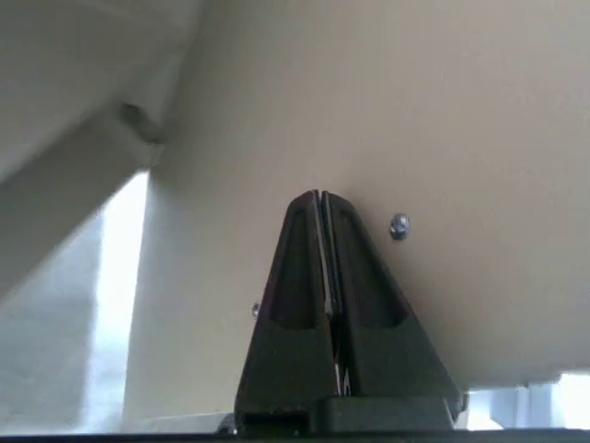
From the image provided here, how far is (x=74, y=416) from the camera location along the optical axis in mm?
602

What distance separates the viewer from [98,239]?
733mm

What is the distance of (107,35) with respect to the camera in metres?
0.419

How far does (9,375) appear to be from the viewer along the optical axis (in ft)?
1.929

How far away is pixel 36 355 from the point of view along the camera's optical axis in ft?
2.015

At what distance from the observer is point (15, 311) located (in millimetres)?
627

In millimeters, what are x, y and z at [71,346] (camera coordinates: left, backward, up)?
(364, -642, -203)

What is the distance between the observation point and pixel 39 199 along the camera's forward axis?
559 mm

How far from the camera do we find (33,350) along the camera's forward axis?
616 mm

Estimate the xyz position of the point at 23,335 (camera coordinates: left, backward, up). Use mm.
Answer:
(427, -618, -179)

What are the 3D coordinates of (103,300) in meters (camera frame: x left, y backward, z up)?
(0.336, -0.695, -0.139)

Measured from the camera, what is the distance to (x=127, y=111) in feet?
1.888

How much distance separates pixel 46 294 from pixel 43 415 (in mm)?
187

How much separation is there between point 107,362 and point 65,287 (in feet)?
0.482
